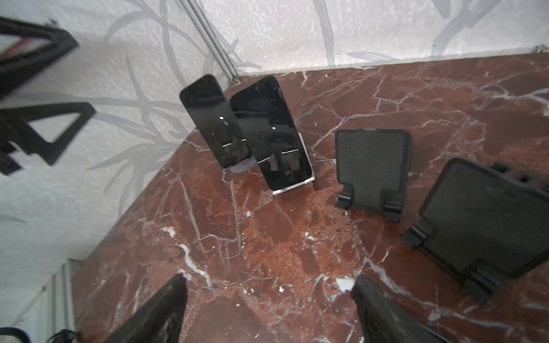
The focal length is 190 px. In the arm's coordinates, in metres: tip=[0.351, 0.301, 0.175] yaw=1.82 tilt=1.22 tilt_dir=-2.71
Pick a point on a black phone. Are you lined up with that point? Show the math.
Black phone: pixel (203, 99)
Spot straight below the gripper: (334, 318)
Gap right in the image ≈ -0.121 m
Gap up in the image ≈ 0.274 m
Image right, in the arm's axes = (cos(yaw), sin(yaw)) = (cos(1.82), sin(1.82)) = (-0.247, 0.969)
Image up, in the arm's axes = (-sin(yaw), cos(yaw)) = (-0.969, -0.247)
Move = gap right × image right + gap up × image up = -0.121 × (-0.247, 0.969) + 0.274 × (-0.969, -0.247) = (-0.236, -0.185) m
Target = tip + move = (0.351, 0.301) + (-0.236, -0.185) = (0.115, 0.116) m
Length of the move = √((-0.236)² + (-0.185)²) = 0.300 m
Lined up (within 0.02 m)? 0.300 ≥ 0.02, so no
